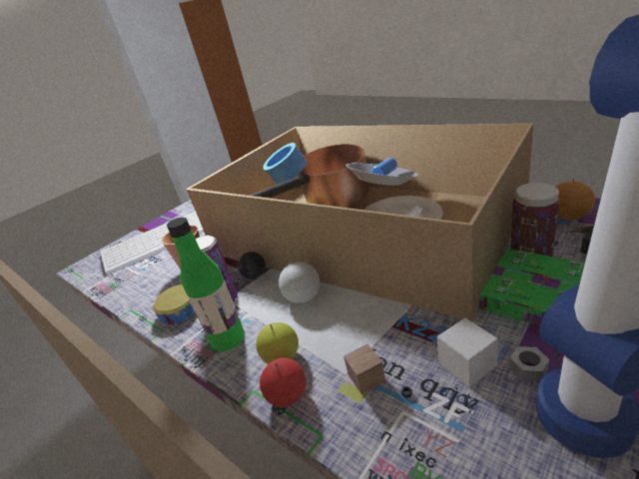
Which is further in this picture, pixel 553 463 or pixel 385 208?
pixel 385 208

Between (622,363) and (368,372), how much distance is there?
10.82 inches

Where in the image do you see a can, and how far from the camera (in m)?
(173, 306), 0.728 m

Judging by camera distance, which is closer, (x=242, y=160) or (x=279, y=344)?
(x=279, y=344)

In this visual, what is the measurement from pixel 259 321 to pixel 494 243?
16.54 inches

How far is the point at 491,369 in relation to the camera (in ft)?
1.706

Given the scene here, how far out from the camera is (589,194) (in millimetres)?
725

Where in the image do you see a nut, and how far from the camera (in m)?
(529, 357), 0.517 m

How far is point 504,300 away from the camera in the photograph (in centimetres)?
58.2

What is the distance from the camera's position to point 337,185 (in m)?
0.900

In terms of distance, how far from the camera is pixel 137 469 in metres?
1.338

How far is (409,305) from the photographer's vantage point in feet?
2.149

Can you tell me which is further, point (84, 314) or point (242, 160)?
point (84, 314)

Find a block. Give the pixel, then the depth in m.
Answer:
[467, 351], 0.490 m

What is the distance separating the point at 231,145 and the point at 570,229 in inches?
87.93

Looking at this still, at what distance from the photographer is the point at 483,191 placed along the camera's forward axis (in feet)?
2.951

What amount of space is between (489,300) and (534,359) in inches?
4.26

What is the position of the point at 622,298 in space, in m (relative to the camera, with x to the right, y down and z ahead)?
(0.252, 0.049, 0.328)

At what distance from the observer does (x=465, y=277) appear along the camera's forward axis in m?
0.564

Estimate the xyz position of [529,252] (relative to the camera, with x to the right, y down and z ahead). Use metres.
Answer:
(0.352, 0.023, 0.663)
